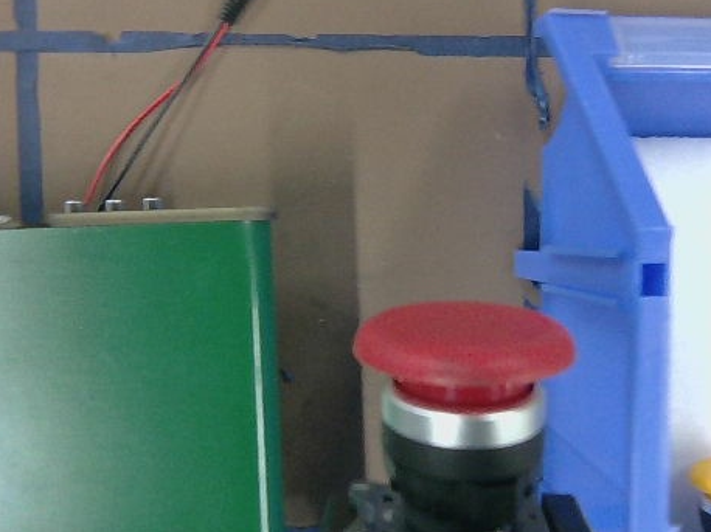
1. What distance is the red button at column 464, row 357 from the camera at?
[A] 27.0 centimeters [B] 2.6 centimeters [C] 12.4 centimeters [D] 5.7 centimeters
[C] 12.4 centimeters
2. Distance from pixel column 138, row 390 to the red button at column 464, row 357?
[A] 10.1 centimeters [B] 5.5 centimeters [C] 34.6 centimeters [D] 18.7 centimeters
[D] 18.7 centimeters
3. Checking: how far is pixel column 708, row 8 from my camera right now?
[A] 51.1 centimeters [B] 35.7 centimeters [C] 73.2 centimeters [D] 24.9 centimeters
[B] 35.7 centimeters
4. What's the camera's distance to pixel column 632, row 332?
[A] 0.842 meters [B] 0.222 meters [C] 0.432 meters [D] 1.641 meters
[B] 0.222 meters
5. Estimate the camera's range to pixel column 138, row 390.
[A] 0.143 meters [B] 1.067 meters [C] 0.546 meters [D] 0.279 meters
[D] 0.279 meters
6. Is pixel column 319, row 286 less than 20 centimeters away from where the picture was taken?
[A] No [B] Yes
[A] No
